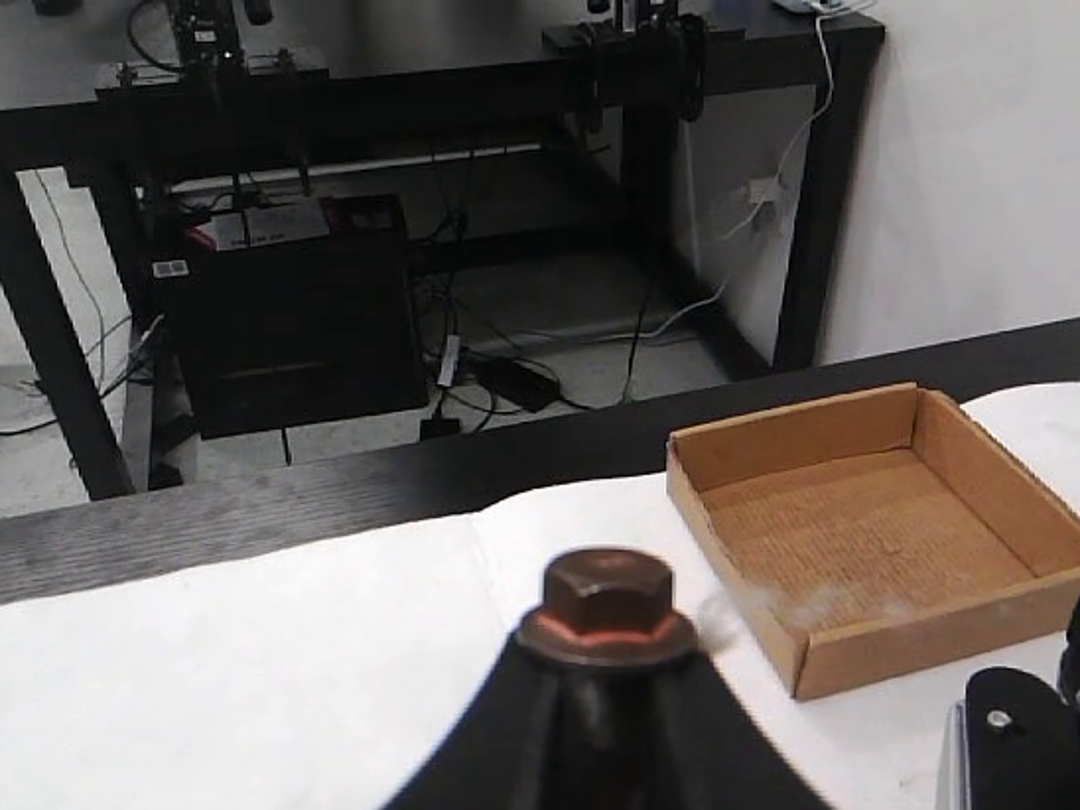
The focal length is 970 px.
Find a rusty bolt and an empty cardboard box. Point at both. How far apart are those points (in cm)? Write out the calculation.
Rusty bolt: pixel (604, 600), depth ≈ 10.9 cm
Empty cardboard box: pixel (877, 525), depth ≈ 51.4 cm
Gap in the image plane ≈ 15.6 cm
Depth gap = 51.4 - 10.9 = 40.5 cm
Distance = sqrt(gap in the image plane^2 + depth gap^2) = sqrt(15.6^2 + 40.5^2) = 43.4 cm
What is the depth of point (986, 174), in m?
1.193
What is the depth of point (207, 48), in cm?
112.3
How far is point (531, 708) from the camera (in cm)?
9.5
